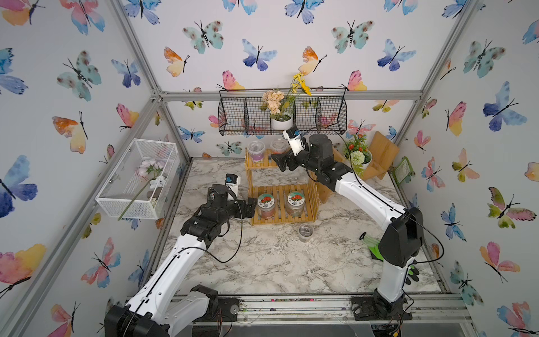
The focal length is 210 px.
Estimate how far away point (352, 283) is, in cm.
81.6
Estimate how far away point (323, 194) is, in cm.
99.9
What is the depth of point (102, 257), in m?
0.684
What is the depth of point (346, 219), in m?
0.988
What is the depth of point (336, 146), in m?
1.182
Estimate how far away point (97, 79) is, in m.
0.683
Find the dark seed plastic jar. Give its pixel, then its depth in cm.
(305, 230), 88.8 cm
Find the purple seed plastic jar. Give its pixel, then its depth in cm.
(256, 148), 79.9 cm
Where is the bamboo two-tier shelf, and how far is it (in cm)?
(294, 203), 91.8 cm
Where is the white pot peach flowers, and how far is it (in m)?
(281, 107), 0.878 m
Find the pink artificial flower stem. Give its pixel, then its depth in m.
(151, 169), 0.759 m
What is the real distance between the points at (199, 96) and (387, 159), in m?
0.943
